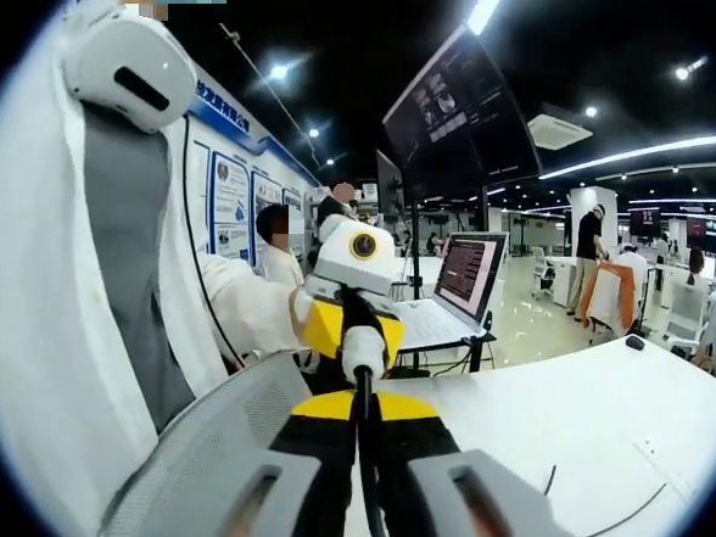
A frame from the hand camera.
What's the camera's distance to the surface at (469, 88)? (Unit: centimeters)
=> around 41.3cm
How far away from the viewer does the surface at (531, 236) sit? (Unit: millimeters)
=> around 4419mm
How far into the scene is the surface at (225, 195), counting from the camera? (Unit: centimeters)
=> around 195.9cm
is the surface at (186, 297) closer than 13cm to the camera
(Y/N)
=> N
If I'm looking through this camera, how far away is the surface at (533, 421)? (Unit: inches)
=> around 14.8in
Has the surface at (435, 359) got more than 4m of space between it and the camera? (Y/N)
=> N
